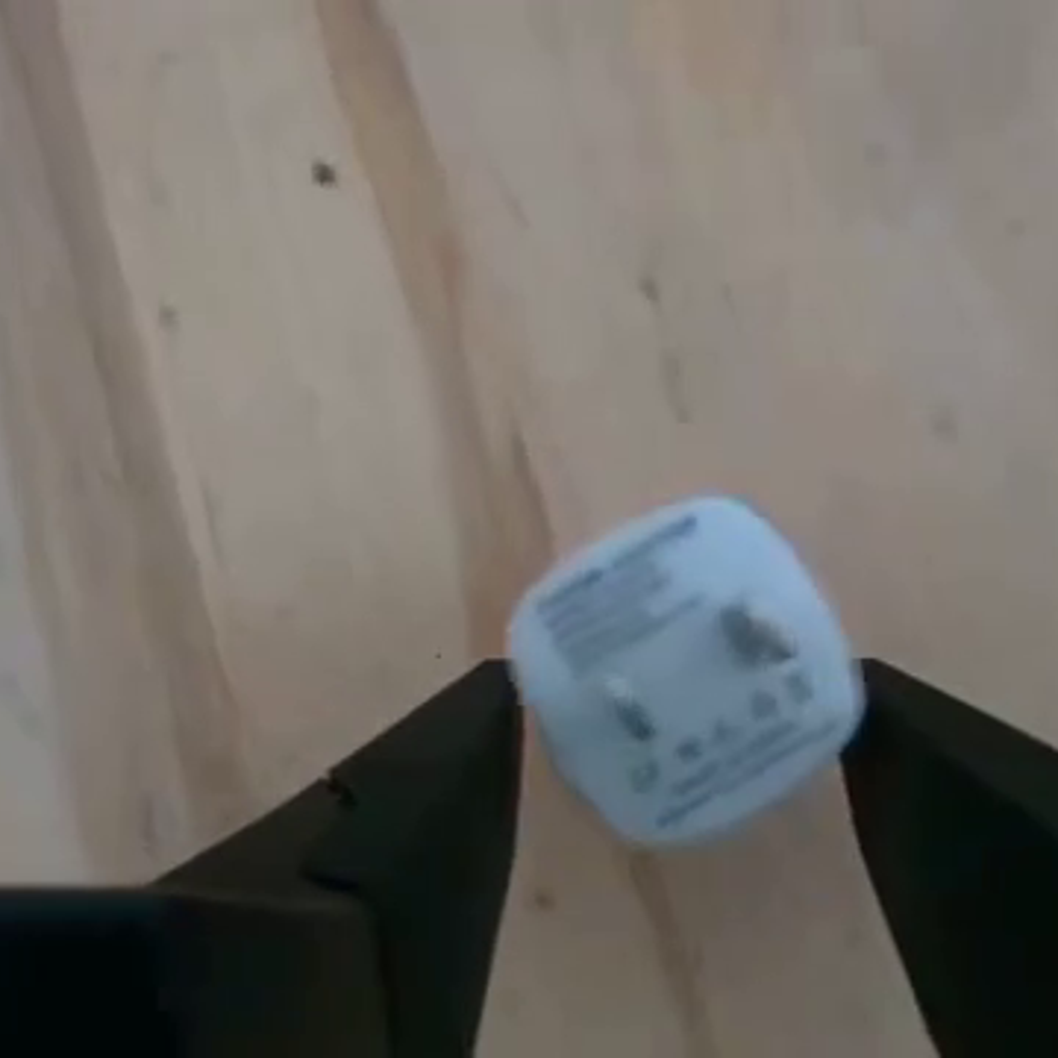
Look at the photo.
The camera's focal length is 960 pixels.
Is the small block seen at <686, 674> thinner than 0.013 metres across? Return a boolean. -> False
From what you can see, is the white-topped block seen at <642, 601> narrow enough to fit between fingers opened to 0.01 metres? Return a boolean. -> False
